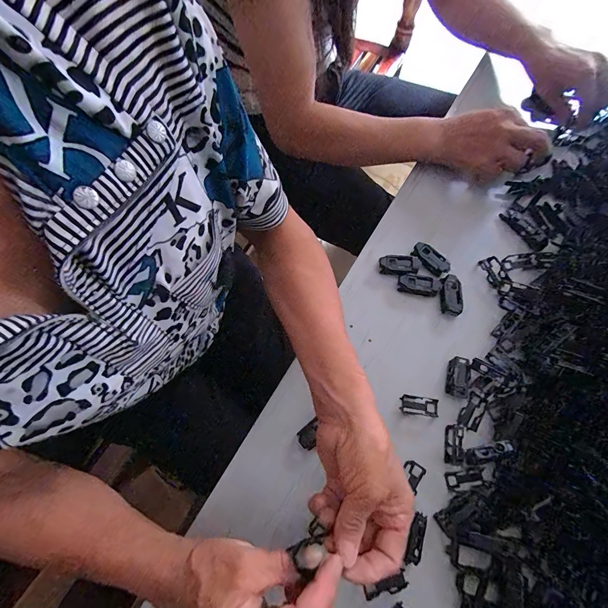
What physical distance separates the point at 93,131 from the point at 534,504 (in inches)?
17.25

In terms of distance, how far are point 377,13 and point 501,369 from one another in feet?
3.57

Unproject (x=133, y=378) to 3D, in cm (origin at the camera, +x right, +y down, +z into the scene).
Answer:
(-13.8, 6.0, 25.3)

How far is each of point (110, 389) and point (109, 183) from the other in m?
0.15

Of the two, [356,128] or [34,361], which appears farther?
[356,128]

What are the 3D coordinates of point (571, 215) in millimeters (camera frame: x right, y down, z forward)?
(352, -116, 414)

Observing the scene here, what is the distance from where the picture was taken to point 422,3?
0.78 m

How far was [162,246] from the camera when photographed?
21.9cm

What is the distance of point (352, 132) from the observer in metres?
0.43

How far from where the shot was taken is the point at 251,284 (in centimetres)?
45.5

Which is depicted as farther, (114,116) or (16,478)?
(16,478)

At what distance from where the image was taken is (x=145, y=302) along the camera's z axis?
0.755ft

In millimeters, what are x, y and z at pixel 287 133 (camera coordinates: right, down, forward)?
(-24, -246, 453)

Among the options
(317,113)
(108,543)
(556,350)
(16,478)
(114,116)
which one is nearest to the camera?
(114,116)

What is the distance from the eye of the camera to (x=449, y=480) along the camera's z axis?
320 millimetres

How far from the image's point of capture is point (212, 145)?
0.735 feet

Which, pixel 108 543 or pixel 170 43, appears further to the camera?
pixel 108 543

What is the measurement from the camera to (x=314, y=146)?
0.46 meters

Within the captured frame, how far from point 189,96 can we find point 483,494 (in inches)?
16.42

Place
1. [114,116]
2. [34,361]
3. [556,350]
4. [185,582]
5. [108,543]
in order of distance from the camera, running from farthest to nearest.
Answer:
[556,350], [108,543], [185,582], [34,361], [114,116]

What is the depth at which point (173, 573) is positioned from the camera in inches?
8.82

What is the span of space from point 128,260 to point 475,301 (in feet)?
1.23
